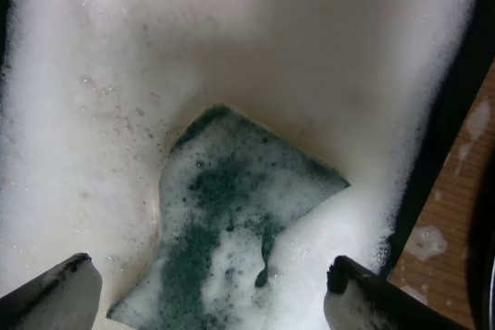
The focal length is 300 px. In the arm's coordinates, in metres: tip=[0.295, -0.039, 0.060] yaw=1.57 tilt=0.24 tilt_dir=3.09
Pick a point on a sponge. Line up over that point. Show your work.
Sponge: at (227, 220)
Spot straight below the gripper: (208, 215)
Error right in the image ≈ 0.010 m
Error up in the image ≈ -0.002 m
Image right, in the arm's axes = (cos(yaw), sin(yaw)) = (cos(1.57), sin(1.57)) = (0.001, 1.000)
Image up, in the arm's axes = (-sin(yaw), cos(yaw)) = (-1.000, 0.001)
Move = error right · image right + error up · image up = 0.010 · (0.001, 1.000) + (-0.002) · (-1.000, 0.001) = (0.002, 0.010) m
New position = tip + move = (0.295, -0.039) + (0.002, 0.010) = (0.297, -0.029) m
Length of the move = √(0.002² + 0.010²) = 0.010 m
Already lined up (within 0.02 m)? 0.010 < 0.02, so yes
